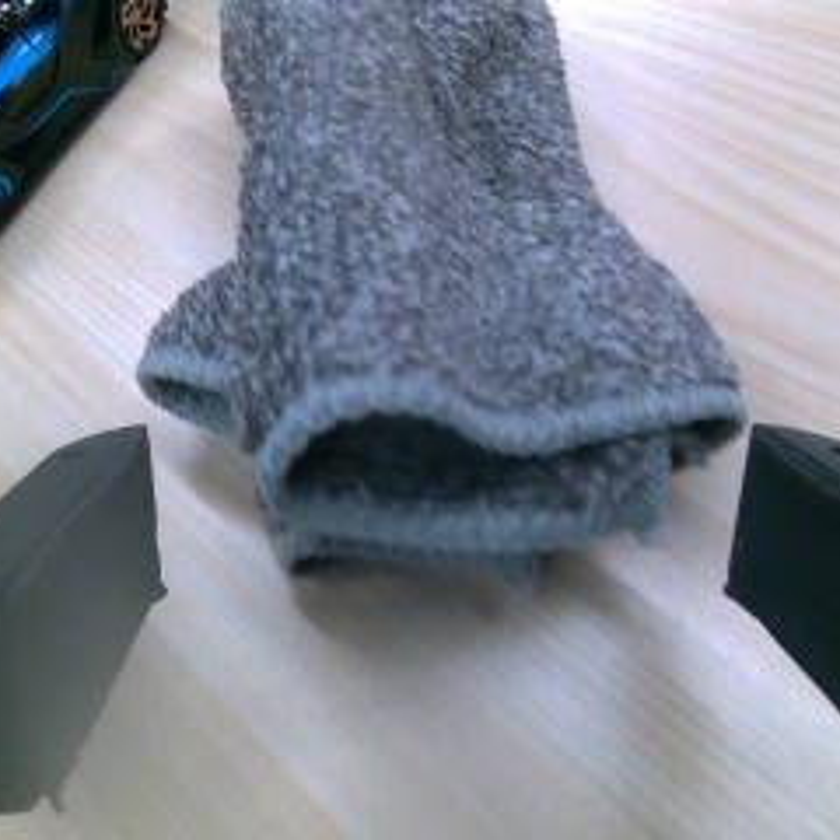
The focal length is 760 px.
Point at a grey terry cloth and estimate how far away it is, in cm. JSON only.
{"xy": [456, 362], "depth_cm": 9.9}
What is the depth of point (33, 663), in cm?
6.7
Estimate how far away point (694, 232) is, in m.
0.168
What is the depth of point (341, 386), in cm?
8.7
